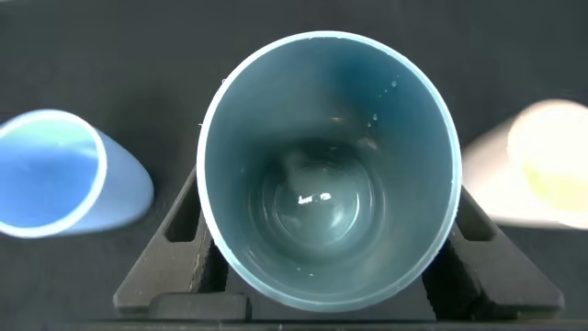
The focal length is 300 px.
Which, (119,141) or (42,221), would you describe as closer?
(42,221)

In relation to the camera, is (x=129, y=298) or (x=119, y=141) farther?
(x=119, y=141)

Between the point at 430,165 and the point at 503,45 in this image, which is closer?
the point at 430,165

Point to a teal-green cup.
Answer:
[321, 101]

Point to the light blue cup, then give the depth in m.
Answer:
(55, 175), 0.225 m

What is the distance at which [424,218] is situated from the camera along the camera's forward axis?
0.082 meters

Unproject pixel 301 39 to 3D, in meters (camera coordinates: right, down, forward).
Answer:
(0.004, -0.034, 0.080)

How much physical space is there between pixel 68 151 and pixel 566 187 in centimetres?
34.8

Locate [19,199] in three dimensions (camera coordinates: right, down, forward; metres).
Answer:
(-0.180, 0.023, 0.197)

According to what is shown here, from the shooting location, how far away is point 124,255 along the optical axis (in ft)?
0.866

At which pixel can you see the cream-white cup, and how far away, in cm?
(542, 161), 18.7 cm

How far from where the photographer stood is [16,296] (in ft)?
0.841

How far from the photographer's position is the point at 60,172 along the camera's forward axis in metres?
0.228

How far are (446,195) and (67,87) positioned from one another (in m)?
0.365

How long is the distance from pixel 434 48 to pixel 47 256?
1.375 feet

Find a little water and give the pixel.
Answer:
(316, 202)

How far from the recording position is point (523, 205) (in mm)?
186

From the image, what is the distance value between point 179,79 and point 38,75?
149 millimetres

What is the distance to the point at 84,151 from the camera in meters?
0.230

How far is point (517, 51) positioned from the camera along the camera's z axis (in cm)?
30.6

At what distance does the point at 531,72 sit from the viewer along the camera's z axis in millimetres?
302
